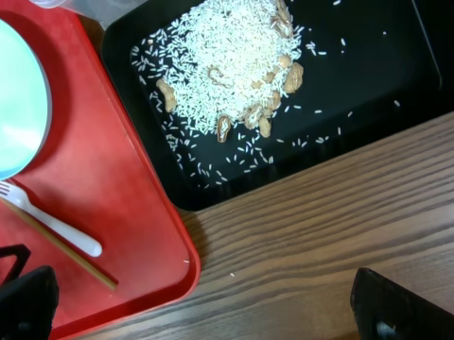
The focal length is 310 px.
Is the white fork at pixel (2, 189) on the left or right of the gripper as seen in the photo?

left

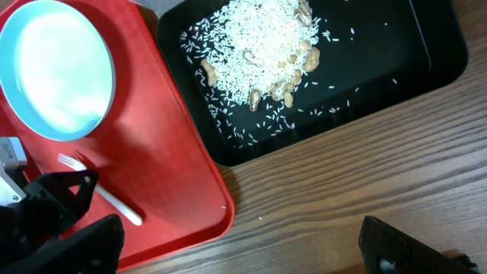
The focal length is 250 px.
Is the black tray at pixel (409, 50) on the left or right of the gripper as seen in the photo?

right

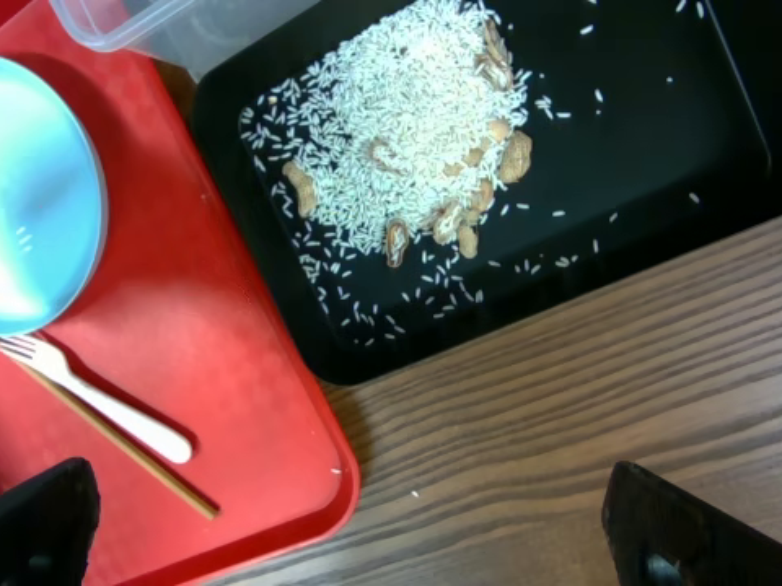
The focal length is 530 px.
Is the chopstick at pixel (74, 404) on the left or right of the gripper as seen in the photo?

left

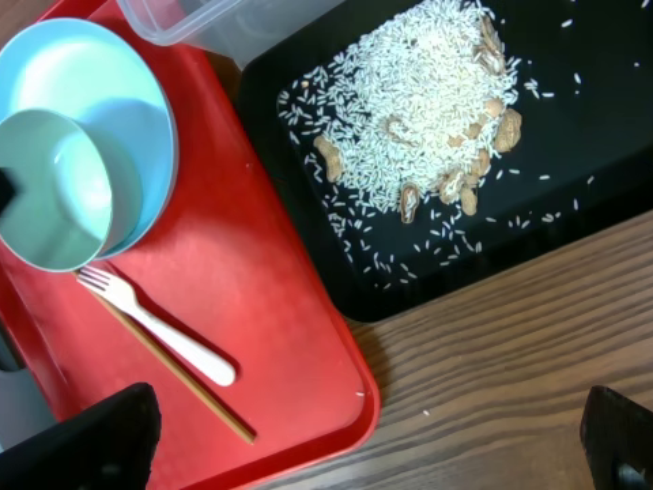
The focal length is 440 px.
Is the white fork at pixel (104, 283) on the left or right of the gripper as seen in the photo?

left

